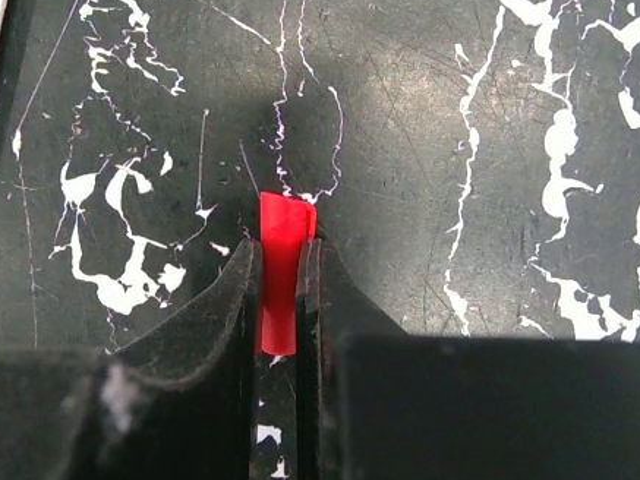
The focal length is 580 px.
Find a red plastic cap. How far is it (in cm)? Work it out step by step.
Position in the image: (286, 220)
Opposite edges: (288, 198), (288, 354)
Apparent span = 354 - 198 = 156 px
True span ≈ 3.9 cm
Depth = focal length × true span / apparent span = 580 × 3.9 / 156 = 14.5 cm
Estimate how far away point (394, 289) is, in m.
0.156
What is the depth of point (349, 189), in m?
0.152
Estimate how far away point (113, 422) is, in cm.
3.7
